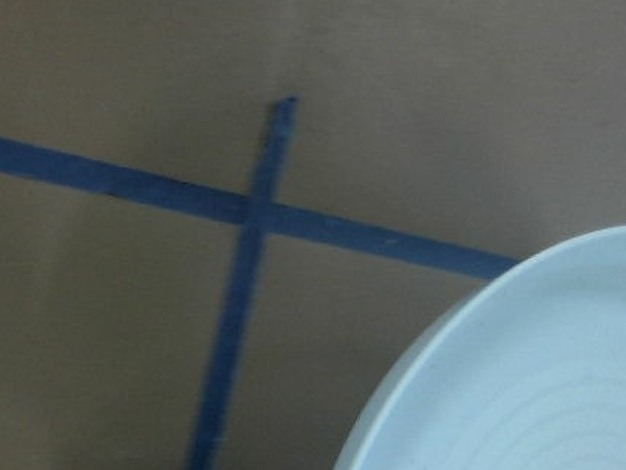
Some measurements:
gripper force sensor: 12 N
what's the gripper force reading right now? the gripper force sensor reads 12 N.
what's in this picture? part of a round, pale object with a raised rim sits in the lower right, next to two crossing strips of blue tape on a plain grayish-brown surface.
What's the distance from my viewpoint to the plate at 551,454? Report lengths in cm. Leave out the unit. 18.8
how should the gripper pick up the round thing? grip it gently by the rim
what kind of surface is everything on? a plain, dull grayish-brown surface
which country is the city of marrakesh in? morocco
